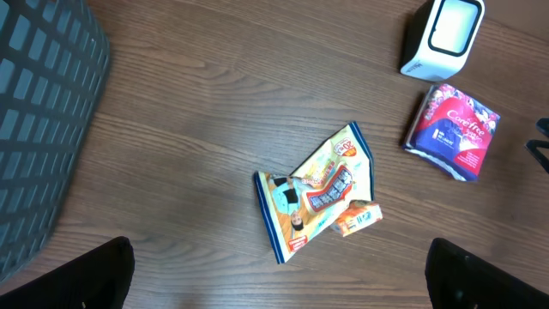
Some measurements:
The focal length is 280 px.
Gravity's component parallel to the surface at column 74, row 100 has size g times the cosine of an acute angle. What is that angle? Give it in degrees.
6
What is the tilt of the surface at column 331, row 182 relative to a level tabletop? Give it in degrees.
66
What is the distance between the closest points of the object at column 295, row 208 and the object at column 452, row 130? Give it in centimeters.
6.3
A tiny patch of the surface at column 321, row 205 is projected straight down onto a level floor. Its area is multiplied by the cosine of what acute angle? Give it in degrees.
54
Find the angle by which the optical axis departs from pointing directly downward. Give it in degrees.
10
